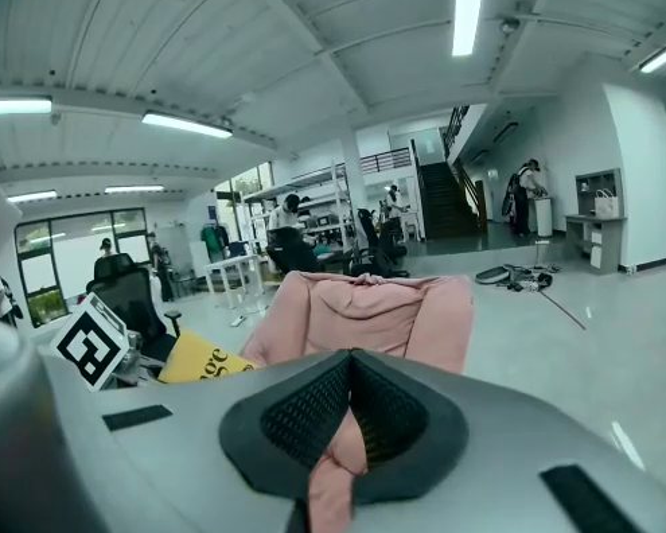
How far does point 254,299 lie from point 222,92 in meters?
3.017

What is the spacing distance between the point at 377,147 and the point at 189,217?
17.070 ft

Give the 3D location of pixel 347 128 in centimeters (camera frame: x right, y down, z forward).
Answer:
(19.7, -214.7, 274.0)

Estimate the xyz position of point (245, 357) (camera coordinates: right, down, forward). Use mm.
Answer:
(-286, 297, 622)

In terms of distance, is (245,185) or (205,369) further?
(245,185)

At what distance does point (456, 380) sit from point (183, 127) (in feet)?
9.349

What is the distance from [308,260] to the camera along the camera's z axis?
155.3 centimetres

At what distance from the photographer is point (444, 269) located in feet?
9.350

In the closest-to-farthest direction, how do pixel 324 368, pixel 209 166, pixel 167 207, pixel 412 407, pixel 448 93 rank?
pixel 412 407
pixel 324 368
pixel 448 93
pixel 209 166
pixel 167 207

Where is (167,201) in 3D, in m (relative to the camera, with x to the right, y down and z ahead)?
(-4.063, -1.482, 4.101)

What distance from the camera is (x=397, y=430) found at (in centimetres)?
6.8

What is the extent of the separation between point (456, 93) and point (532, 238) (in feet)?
8.613

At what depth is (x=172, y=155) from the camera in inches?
108.29

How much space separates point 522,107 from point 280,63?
411.6cm

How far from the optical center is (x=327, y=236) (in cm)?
332.7

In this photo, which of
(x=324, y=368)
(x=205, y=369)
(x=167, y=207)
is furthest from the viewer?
(x=167, y=207)

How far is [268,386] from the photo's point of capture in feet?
0.226

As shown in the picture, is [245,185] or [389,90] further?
[245,185]

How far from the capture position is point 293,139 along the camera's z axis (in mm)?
3133

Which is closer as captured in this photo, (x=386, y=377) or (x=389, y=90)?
(x=386, y=377)

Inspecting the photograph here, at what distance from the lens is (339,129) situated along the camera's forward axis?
2.792m

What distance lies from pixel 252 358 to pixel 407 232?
460.2cm

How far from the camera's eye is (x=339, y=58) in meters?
1.520
